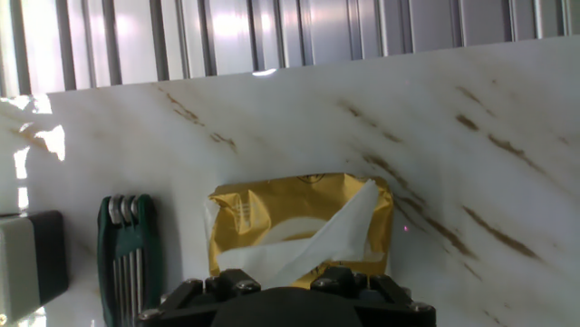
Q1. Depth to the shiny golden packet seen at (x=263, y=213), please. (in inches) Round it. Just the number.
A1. 11

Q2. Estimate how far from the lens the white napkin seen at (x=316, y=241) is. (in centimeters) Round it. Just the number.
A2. 24

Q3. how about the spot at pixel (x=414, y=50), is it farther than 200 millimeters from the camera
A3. yes

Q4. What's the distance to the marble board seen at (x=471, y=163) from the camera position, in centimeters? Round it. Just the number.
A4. 32

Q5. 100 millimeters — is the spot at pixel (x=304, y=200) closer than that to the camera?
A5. no

